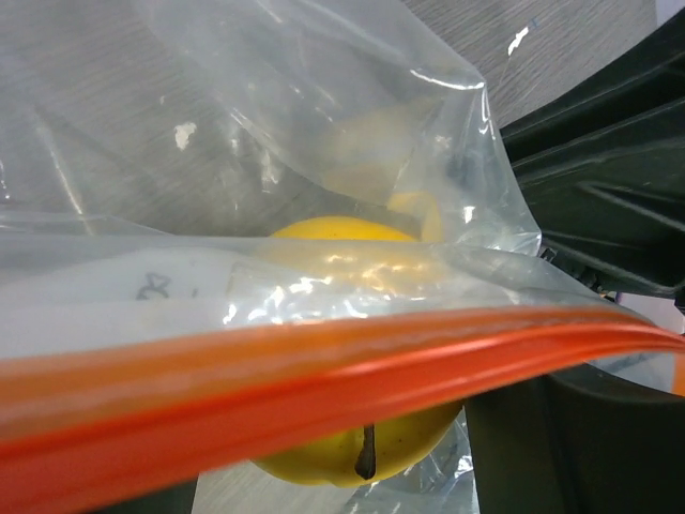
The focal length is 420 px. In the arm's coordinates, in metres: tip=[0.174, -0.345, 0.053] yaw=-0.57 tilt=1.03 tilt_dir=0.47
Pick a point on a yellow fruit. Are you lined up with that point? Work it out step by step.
Yellow fruit: at (400, 441)
Where the gripper would land, going straight down: (280, 294)
Gap right in the image ~ -0.032 m (measured parallel to the ground, though from here the point appears right of the landing spot)
Gap up in the image ~ -0.016 m
Image right, in the arm's axes = (cos(yaw), sin(yaw)) = (cos(-0.57), sin(-0.57)) = (0.842, -0.540)
Image up, in the arm's axes = (-sin(yaw), cos(yaw)) = (0.540, 0.842)
Move = gap right * image right + gap up * image up = -0.032 * (0.842, -0.540) + (-0.016) * (0.540, 0.842) = (-0.036, 0.004) m
Goal = tip + move = (0.174, -0.345) + (-0.036, 0.004) = (0.138, -0.341) m
Length of the move = sqrt((-0.036)**2 + 0.004**2) = 0.036 m
Lined up (within 0.02 m)? 0.036 >= 0.02, so no
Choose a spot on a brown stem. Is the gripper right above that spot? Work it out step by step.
Brown stem: at (365, 468)
Where the gripper would land, going straight down: (280, 294)
Gap right in the image ~ -0.040 m (measured parallel to the ground, though from here the point appears right of the landing spot)
Gap up in the image ~ -0.020 m
Image right, in the arm's axes = (cos(yaw), sin(yaw)) = (cos(-0.57), sin(-0.57)) = (0.842, -0.540)
Image up, in the arm's axes = (-sin(yaw), cos(yaw)) = (0.540, 0.842)
Move = gap right * image right + gap up * image up = -0.040 * (0.842, -0.540) + (-0.020) * (0.540, 0.842) = (-0.044, 0.005) m
Goal = tip + move = (0.174, -0.345) + (-0.044, 0.005) = (0.130, -0.340) m
Length of the move = sqrt((-0.044)**2 + 0.005**2) = 0.044 m
Lined up (within 0.02 m)? 0.044 >= 0.02, so no
